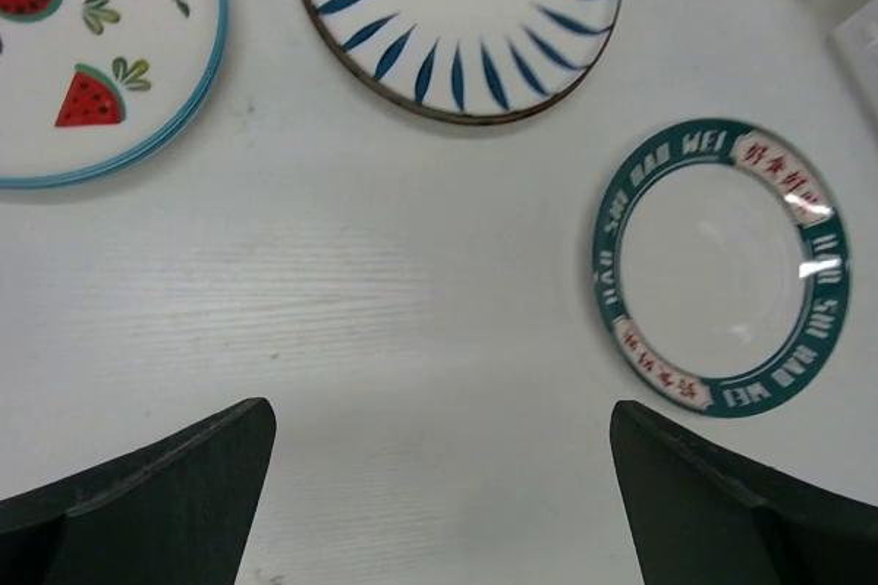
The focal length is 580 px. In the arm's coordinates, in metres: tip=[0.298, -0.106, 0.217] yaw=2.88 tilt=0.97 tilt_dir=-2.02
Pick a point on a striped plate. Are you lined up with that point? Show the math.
Striped plate: pixel (463, 43)
Spot straight below the gripper: (368, 393)
Gap right in the picture ~ 0.051 m
Gap up in the picture ~ 0.209 m
Picture right, in the arm's axes = (cos(yaw), sin(yaw)) = (cos(2.88), sin(2.88)) = (-0.966, 0.259)
Picture up, in the arm's axes = (-sin(yaw), cos(yaw)) = (-0.259, -0.966)
Move = gap right * picture right + gap up * picture up = 0.051 * (-0.966, 0.259) + 0.209 * (-0.259, -0.966) = (-0.103, -0.189) m
Goal = tip + move = (0.298, -0.106) + (-0.103, -0.189) = (0.195, -0.295) m
Distance to move = sqrt((-0.103)**2 + (-0.189)**2) = 0.215 m
Lined up (within 0.02 m)? 0.215 >= 0.02, so no
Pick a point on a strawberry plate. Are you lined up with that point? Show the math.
Strawberry plate: pixel (88, 72)
Spot straight below the gripper: (368, 393)
Gap right in the picture ~ -0.149 m
Gap up in the picture ~ 0.166 m
Picture right, in the arm's axes = (cos(yaw), sin(yaw)) = (cos(2.88), sin(2.88)) = (-0.966, 0.259)
Picture up, in the arm's axes = (-sin(yaw), cos(yaw)) = (-0.259, -0.966)
Move = gap right * picture right + gap up * picture up = -0.149 * (-0.966, 0.259) + 0.166 * (-0.259, -0.966) = (0.101, -0.199) m
Goal = tip + move = (0.298, -0.106) + (0.101, -0.199) = (0.399, -0.305) m
Distance to move = sqrt(0.101**2 + (-0.199)**2) = 0.223 m
Lined up (within 0.02 m)? 0.223 >= 0.02, so no
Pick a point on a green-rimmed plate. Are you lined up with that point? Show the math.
Green-rimmed plate: pixel (723, 267)
Spot straight below the gripper: (368, 393)
Gap right in the picture ~ 0.239 m
Gap up in the picture ~ 0.087 m
Picture right, in the arm's axes = (cos(yaw), sin(yaw)) = (cos(2.88), sin(2.88)) = (-0.966, 0.259)
Picture up, in the arm's axes = (-sin(yaw), cos(yaw)) = (-0.259, -0.966)
Move = gap right * picture right + gap up * picture up = 0.239 * (-0.966, 0.259) + 0.087 * (-0.259, -0.966) = (-0.253, -0.022) m
Goal = tip + move = (0.298, -0.106) + (-0.253, -0.022) = (0.045, -0.128) m
Distance to move = sqrt((-0.253)**2 + (-0.022)**2) = 0.254 m
Lined up (within 0.02 m)? 0.254 >= 0.02, so no
